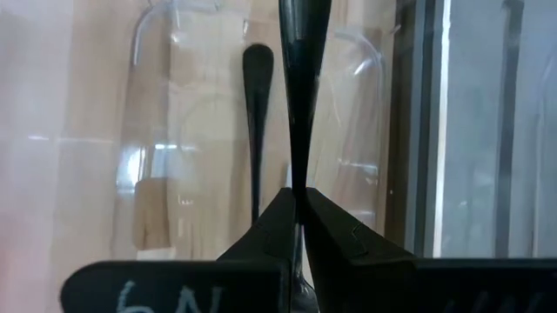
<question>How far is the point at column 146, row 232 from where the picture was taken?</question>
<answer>14.9 cm.</answer>
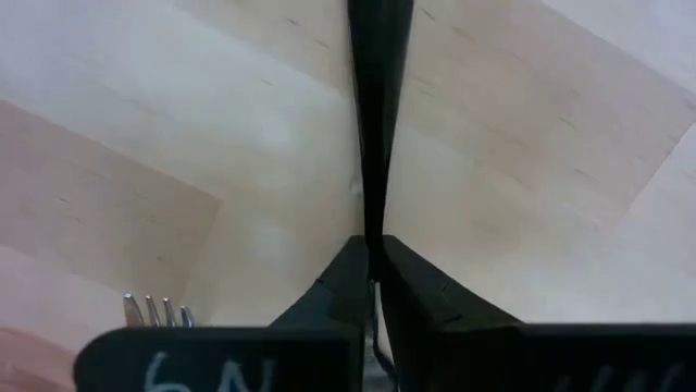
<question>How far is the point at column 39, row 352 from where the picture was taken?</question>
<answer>12.1 cm.</answer>
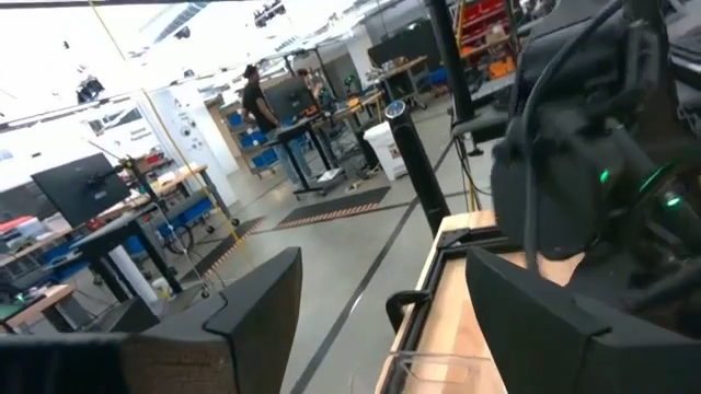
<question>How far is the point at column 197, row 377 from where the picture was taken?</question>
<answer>4.8 cm.</answer>
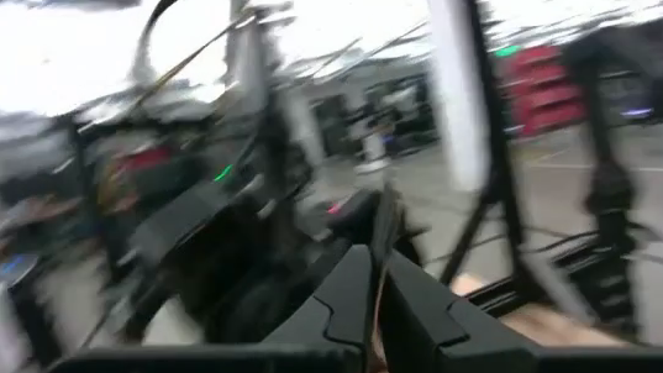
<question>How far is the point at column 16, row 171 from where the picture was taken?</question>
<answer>402.6 cm.</answer>
